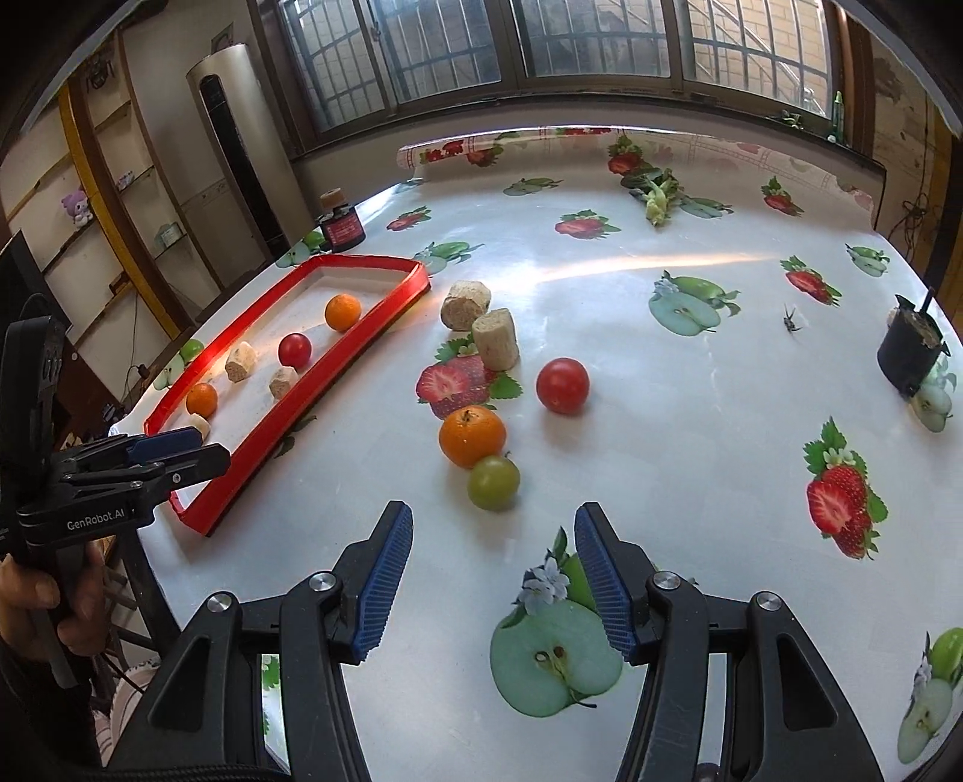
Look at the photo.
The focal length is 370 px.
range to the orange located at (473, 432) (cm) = 18.9
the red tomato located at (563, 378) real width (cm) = 3.1
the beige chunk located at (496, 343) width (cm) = 2.6
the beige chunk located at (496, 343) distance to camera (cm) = 23.2
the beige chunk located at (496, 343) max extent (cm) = 3.9
